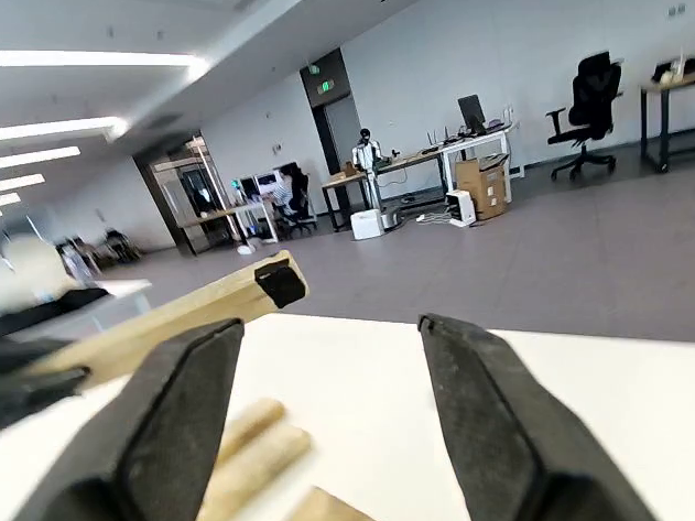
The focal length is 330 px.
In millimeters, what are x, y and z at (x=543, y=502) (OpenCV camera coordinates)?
(30, 37, 48)

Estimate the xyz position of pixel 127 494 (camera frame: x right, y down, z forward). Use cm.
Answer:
(-3.3, 3.5, 4.6)

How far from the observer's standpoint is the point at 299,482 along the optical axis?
29.7 cm

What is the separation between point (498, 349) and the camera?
0.225 feet

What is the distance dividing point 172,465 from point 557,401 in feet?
0.228

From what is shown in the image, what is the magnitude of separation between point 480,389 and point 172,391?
2.31 inches

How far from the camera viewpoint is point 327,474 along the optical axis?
301mm

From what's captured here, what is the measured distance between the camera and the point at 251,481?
11.54 inches

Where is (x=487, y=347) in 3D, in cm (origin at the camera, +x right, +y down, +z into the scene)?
(2.9, 1.8, 6.9)

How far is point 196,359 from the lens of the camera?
2.71 inches

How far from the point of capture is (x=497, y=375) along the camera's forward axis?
62 millimetres

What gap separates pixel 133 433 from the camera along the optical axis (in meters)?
0.050

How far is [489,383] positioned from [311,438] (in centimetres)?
34.2

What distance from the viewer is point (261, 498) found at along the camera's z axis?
11.31 inches

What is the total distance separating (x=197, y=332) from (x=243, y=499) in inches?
11.34

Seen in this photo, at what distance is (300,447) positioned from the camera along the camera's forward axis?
0.331 meters
